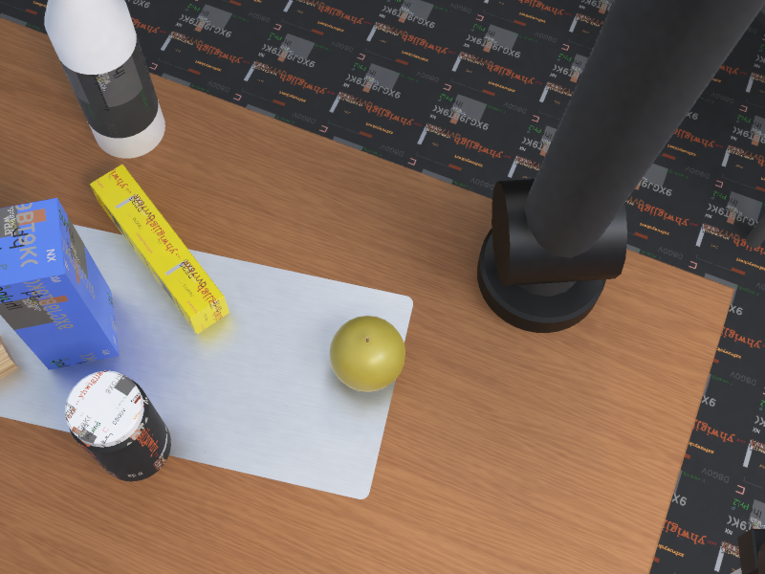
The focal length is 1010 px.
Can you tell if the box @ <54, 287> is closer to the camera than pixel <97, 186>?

yep

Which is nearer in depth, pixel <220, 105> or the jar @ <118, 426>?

jar @ <118, 426>

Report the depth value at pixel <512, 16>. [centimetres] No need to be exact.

205

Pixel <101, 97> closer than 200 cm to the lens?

yep

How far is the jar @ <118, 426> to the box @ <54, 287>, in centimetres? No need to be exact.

12

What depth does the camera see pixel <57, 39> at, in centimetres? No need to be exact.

90

